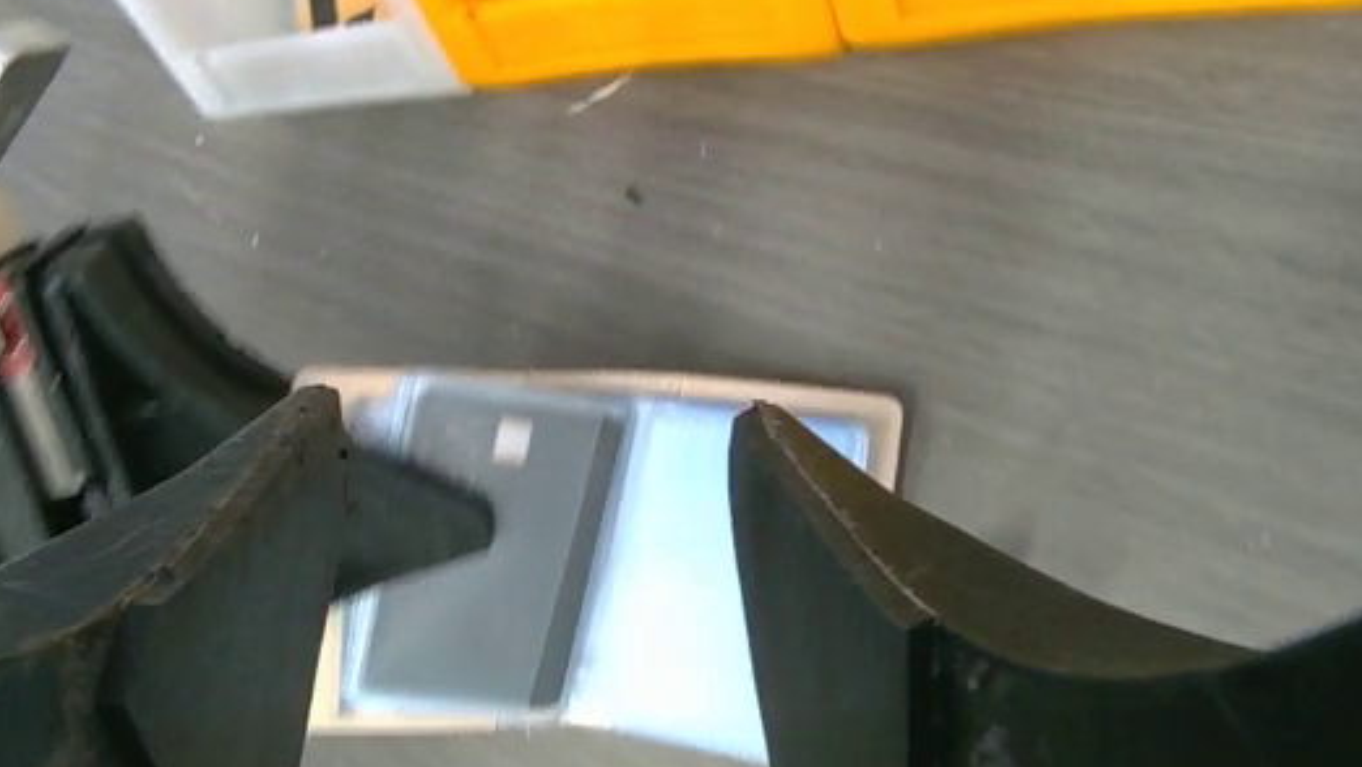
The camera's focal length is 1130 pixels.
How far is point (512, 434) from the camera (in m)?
0.288
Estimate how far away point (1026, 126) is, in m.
0.289
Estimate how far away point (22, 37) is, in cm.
23.7
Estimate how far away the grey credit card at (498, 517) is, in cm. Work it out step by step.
Actual size ≈ 8.6 cm
Opposite edges: (463, 700), (523, 390)
Size in pixels = √((523 − 463)² + (700 − 390)²) = 316 px
Distance = focal length × actual size ÷ size in pixels = 1130 × 8.6 ÷ 316 = 30.8 cm
